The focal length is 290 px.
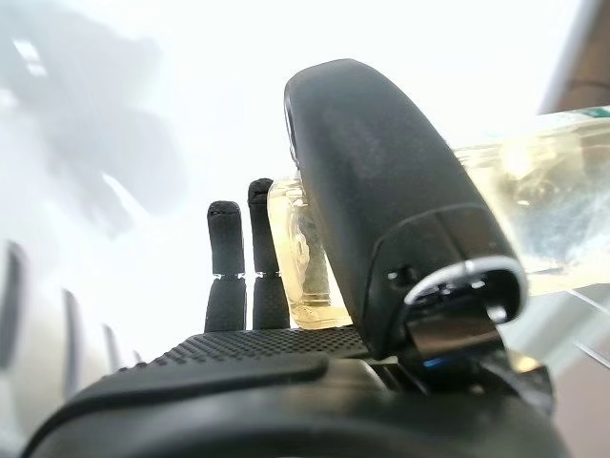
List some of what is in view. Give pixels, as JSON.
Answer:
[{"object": "bottle", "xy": [539, 224]}]

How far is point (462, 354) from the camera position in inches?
1.79
